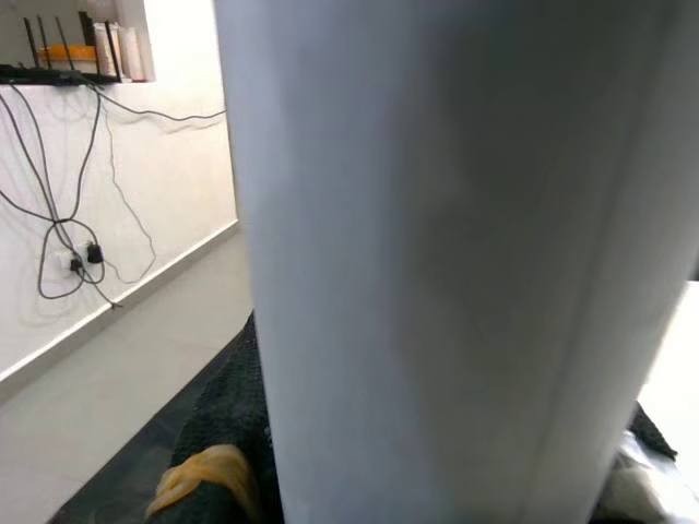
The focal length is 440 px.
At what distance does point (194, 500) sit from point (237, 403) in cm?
1.4

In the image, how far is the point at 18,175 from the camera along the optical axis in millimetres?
1072

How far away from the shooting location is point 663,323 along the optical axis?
0.170 ft

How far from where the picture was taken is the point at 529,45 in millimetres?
39

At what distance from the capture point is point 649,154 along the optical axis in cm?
4.2

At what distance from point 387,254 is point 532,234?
0.015 meters

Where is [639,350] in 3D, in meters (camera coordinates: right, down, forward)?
(0.035, 0.011, 0.052)

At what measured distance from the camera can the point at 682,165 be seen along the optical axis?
0.043m

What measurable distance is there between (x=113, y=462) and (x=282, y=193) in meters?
0.253

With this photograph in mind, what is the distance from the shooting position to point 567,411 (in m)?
0.053

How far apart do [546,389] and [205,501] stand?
0.048m

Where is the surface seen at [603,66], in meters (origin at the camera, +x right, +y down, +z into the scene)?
(0.023, -0.017, 0.039)

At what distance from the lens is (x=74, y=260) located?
125.3cm

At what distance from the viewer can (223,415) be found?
0.226ft

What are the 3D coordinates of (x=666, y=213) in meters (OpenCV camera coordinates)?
(0.033, -0.004, 0.045)

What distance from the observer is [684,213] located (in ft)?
0.148

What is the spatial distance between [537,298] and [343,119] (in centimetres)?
2.8
